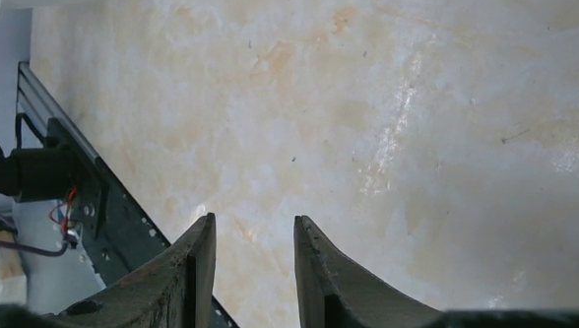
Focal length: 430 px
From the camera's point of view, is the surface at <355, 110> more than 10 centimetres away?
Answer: yes
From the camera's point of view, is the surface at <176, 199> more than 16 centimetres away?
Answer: yes
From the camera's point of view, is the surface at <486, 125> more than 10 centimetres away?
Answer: yes
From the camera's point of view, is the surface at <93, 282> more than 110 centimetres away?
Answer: no
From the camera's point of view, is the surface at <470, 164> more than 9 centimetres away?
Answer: yes
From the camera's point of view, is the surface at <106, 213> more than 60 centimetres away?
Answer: no
